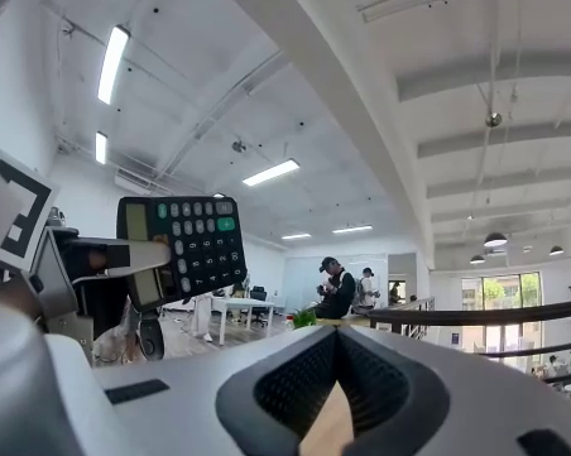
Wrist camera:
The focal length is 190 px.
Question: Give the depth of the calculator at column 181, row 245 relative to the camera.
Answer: Approximately 0.21 m.

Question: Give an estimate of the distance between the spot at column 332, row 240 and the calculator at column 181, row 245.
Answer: About 7.19 m.

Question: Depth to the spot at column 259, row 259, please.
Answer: Close to 7.73 m.

